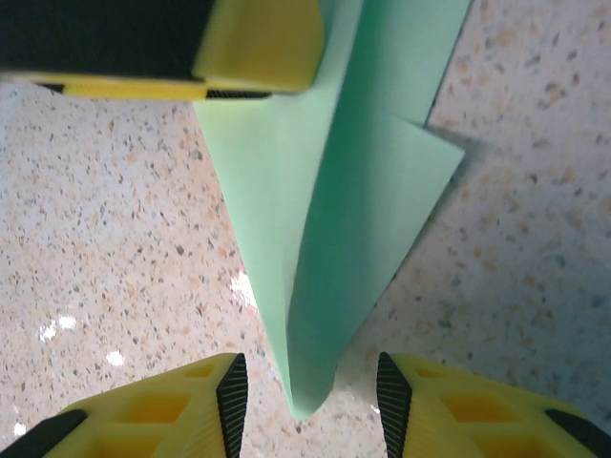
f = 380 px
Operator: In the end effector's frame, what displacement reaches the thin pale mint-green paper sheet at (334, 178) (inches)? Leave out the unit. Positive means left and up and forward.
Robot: [-0.3, 1.5, 1.5]
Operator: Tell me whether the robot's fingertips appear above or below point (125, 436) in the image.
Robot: above
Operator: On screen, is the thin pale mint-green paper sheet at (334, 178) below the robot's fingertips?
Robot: no
